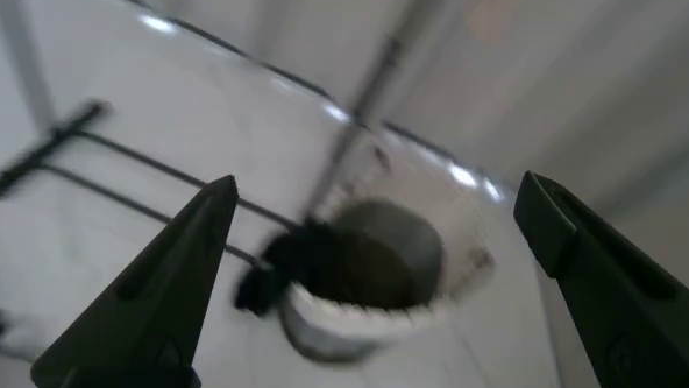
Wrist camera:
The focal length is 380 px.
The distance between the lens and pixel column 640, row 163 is 151 cm.
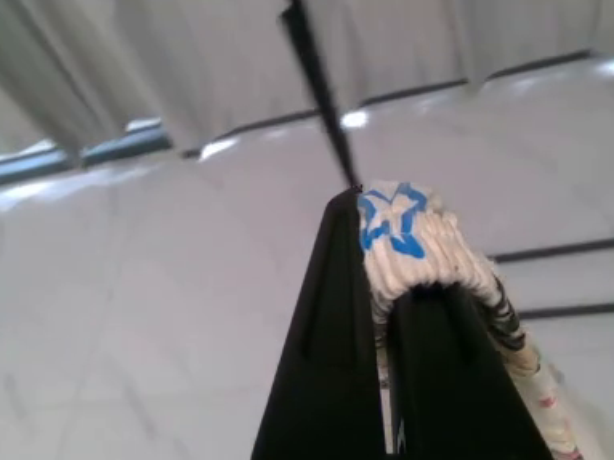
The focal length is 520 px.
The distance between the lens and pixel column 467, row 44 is 144 cm.
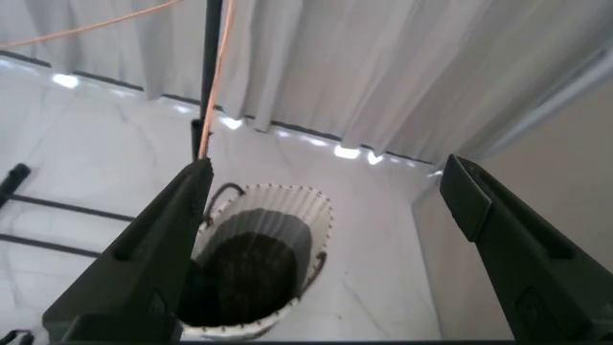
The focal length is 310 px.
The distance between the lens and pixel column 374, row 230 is 146 cm.
